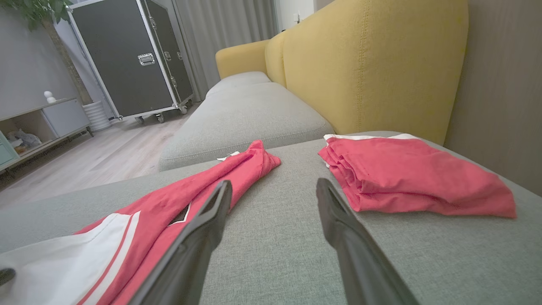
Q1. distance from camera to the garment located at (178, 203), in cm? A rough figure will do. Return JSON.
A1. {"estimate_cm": 27}

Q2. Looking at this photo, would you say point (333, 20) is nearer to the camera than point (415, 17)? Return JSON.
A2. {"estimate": false}

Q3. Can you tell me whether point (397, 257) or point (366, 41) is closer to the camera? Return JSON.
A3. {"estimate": "point (397, 257)"}

